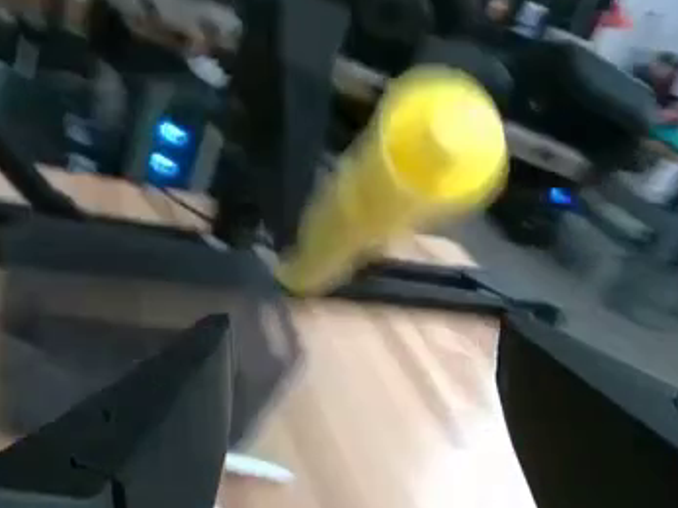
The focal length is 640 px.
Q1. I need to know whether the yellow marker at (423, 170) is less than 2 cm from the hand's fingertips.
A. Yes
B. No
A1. B

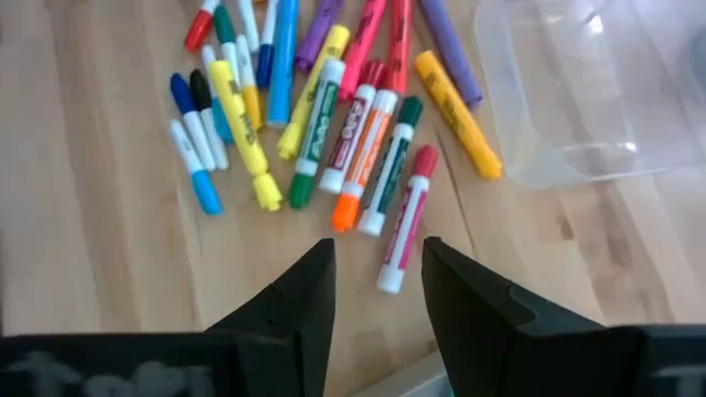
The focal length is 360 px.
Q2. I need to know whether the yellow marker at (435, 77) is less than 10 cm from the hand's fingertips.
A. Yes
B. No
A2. B

